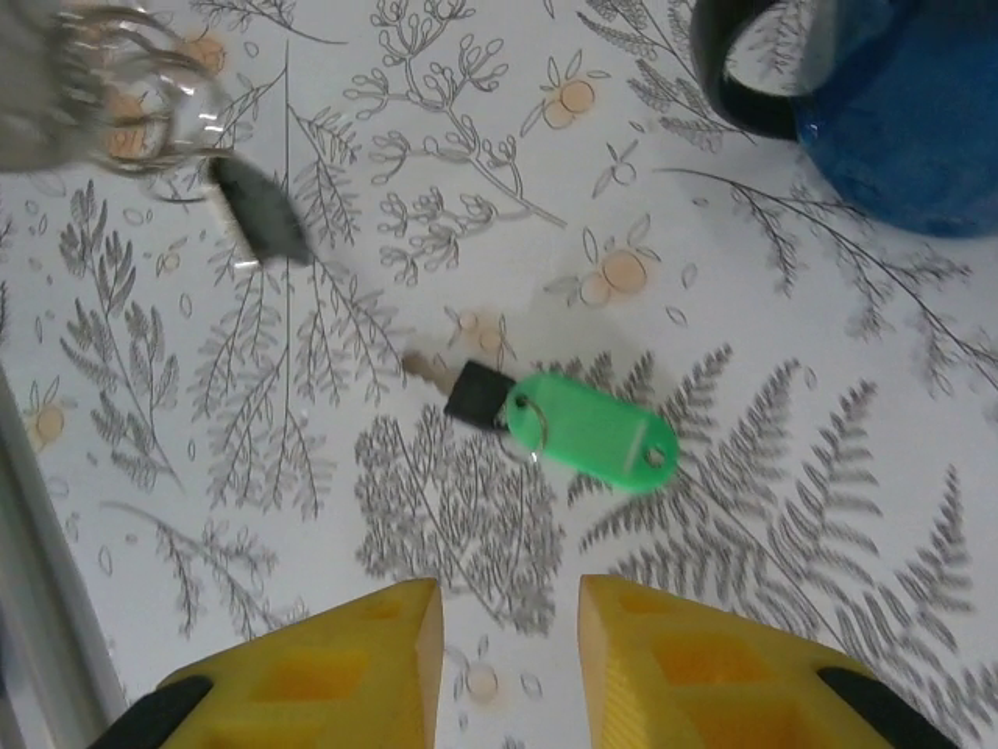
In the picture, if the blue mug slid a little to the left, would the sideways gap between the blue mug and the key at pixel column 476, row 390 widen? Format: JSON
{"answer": "no"}
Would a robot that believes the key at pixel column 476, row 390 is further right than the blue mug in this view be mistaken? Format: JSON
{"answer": "yes"}
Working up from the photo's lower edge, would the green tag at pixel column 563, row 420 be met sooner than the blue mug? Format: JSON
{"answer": "yes"}
